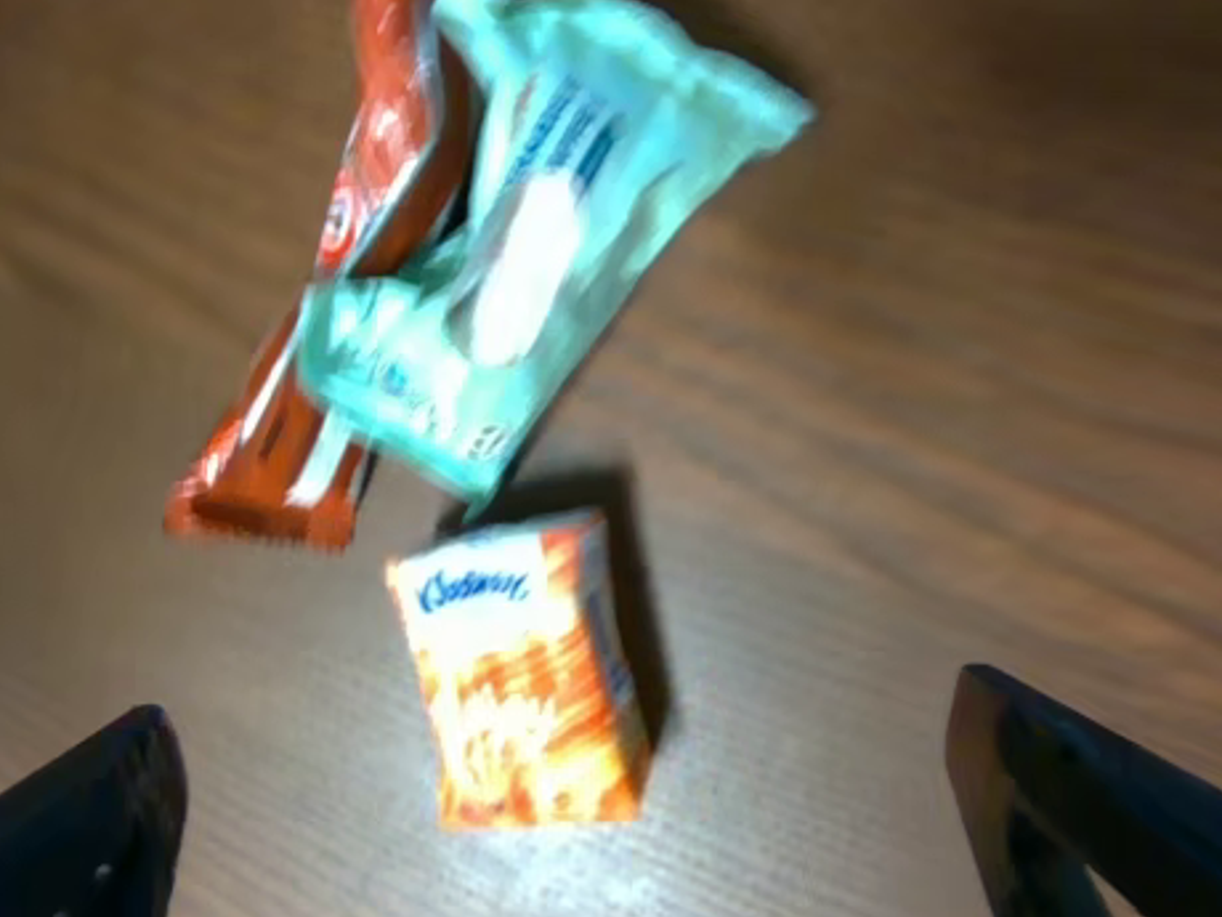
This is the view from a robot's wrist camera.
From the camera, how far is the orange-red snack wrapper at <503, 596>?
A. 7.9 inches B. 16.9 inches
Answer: A.
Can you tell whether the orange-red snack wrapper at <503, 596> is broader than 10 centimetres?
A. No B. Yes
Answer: A.
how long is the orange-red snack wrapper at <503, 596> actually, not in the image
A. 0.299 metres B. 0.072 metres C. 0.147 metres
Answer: B.
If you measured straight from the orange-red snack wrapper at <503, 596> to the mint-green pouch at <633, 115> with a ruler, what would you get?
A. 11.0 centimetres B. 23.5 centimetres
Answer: A.
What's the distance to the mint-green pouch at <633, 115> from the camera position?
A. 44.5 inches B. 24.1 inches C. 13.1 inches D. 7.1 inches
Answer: D.
